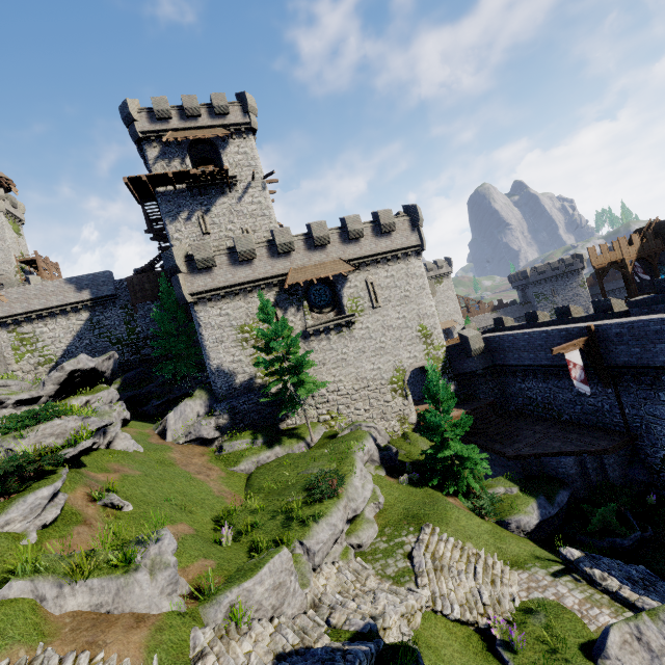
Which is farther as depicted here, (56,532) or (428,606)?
(428,606)

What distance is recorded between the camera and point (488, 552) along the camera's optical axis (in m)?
15.0

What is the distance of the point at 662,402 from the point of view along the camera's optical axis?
723 inches

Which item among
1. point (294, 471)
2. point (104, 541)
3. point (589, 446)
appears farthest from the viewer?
point (589, 446)

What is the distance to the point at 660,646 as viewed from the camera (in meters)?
9.81

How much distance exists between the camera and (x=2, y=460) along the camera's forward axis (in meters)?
10.1

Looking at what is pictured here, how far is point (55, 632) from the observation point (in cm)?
719

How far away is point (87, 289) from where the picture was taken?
33.8m

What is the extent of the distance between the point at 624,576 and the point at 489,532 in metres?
4.96

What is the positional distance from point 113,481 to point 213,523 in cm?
458

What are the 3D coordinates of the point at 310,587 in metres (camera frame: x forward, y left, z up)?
(11.13, 0.75, -8.54)

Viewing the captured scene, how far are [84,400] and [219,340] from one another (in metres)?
9.43

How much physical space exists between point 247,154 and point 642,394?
35543mm

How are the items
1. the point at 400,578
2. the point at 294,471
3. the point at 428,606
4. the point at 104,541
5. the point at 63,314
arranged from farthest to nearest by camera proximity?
the point at 63,314 → the point at 294,471 → the point at 400,578 → the point at 428,606 → the point at 104,541

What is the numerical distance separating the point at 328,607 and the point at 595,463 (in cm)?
1859

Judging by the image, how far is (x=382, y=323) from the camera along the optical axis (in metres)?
28.1

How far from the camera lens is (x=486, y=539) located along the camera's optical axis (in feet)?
50.6

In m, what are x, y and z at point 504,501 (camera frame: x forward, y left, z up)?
(18.11, -9.37, -9.20)

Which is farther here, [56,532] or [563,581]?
[563,581]

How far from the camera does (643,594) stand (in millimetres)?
12156

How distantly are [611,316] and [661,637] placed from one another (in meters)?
19.0

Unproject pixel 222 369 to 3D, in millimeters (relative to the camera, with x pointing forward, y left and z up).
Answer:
(24500, 8077, -2718)
